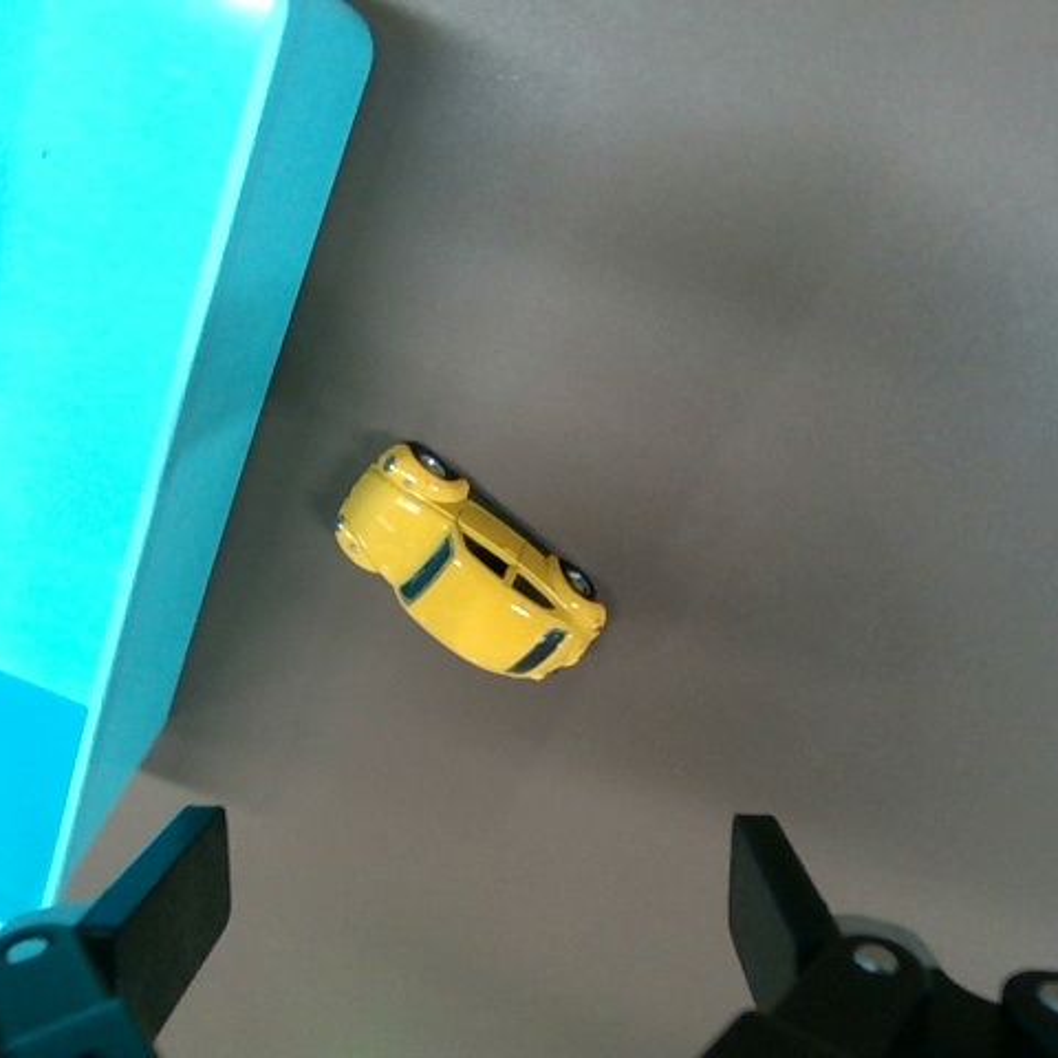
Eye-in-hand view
[request] The car seen at (472, 591): how wide? In millimeters, please. Format: JSON
[reply] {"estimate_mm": 50}
[request] What size is the car seen at (472, 591) along its longest edge? In millimeters, please. Format: JSON
[reply] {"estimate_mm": 105}
[request] How far away does the bin seen at (47, 331) sit from the point where this was shot? In millimeters, please. Format: JSON
[reply] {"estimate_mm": 303}
[request] How far into the scene is the car seen at (472, 591), counting from the camera? In millimeters, please. Format: JSON
[reply] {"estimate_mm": 295}
[request] Could you tell me how far apart the car seen at (472, 591) and the bin seen at (47, 331) really are? In millimeters, please. Format: JSON
[reply] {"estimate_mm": 179}
